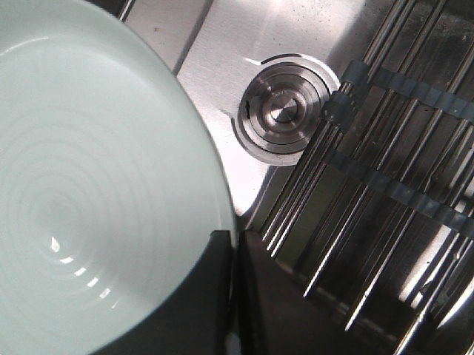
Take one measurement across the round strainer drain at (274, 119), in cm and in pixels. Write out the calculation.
Real size ≈ 12.1 cm
Opposite edges: (255, 157), (303, 65)
Apparent size = √((303 − 255)² + (157 − 65)²) = 104 px
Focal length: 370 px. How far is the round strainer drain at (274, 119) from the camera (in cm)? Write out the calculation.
Distance from the camera = focal length × real size ÷ apparent size = 370 × 12.1 ÷ 104 = 43.0 cm
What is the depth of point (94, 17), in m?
0.122
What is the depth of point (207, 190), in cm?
12.6
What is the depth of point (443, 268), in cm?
35.7
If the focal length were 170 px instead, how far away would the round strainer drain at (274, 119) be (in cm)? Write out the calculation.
Distance from the camera = focal length × real size ÷ apparent size = 170 × 12.1 ÷ 104 = 19.8 cm
